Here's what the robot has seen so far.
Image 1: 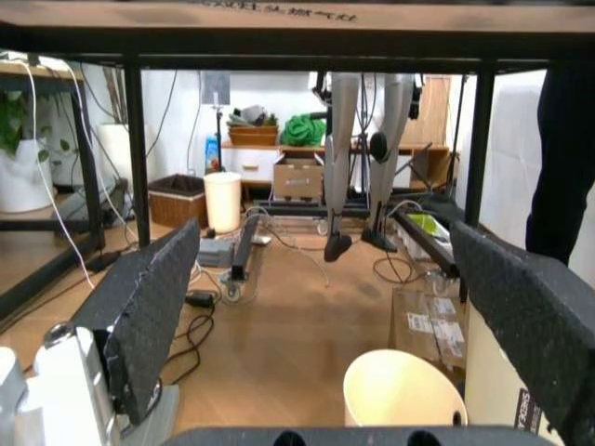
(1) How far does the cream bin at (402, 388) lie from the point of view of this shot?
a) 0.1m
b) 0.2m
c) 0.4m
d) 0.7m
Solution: d)
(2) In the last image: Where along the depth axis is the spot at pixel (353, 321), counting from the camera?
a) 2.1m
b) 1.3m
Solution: b)
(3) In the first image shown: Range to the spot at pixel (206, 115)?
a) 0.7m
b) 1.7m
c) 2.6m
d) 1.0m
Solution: c)
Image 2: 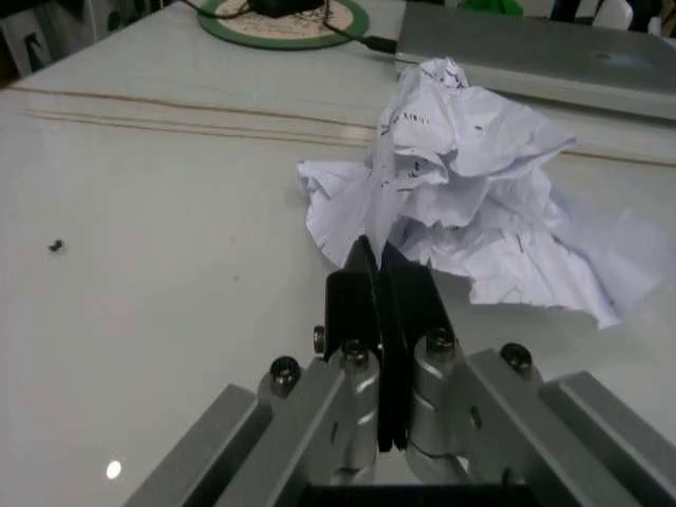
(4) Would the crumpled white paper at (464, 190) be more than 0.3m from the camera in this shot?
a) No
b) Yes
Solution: a)
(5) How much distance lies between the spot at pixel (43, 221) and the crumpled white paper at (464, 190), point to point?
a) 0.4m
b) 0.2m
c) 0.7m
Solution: b)
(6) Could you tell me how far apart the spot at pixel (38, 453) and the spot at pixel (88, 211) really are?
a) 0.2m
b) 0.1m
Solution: b)
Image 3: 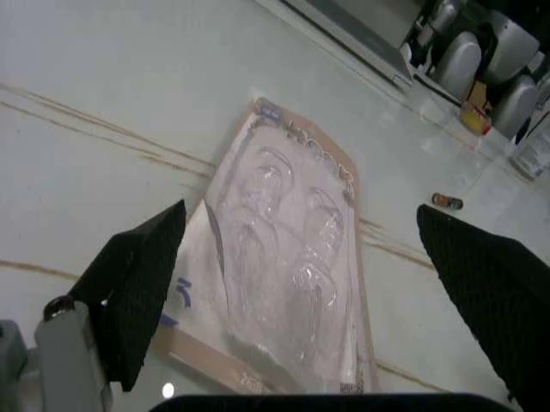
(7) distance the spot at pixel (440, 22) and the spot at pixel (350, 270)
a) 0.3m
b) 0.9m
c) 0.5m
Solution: b)
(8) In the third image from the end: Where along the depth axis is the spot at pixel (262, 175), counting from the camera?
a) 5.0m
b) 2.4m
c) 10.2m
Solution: b)
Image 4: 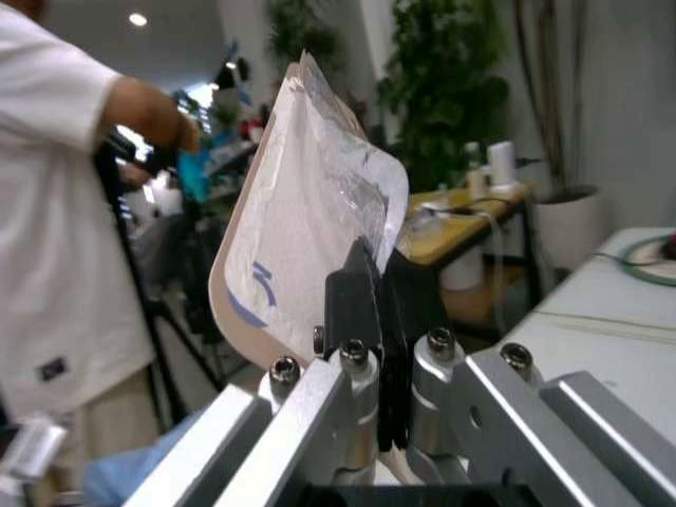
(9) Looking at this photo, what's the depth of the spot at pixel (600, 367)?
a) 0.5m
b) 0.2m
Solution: a)
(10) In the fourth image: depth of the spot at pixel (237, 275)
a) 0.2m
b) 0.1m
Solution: a)
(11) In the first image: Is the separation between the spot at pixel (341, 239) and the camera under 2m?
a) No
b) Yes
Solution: b)
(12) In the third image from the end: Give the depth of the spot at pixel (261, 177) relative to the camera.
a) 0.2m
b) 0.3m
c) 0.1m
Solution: a)
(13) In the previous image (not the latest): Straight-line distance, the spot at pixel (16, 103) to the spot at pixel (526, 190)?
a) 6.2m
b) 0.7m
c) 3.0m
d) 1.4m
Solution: b)
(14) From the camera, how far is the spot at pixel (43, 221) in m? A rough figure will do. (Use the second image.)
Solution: 0.2m.
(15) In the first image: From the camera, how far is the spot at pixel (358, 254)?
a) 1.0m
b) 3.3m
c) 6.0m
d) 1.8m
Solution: d)
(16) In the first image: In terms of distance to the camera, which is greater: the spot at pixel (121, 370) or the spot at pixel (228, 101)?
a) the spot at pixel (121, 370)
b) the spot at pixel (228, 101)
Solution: b)
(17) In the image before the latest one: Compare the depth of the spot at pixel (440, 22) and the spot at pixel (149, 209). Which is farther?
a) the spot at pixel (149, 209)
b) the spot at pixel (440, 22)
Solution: b)
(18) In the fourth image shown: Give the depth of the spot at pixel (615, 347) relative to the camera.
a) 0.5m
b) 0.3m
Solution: a)
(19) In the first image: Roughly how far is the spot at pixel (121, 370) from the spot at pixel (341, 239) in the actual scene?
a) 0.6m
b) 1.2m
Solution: b)
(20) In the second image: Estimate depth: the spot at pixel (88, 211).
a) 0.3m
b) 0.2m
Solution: b)
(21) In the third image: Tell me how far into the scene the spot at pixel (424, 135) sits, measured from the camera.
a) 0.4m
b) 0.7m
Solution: a)
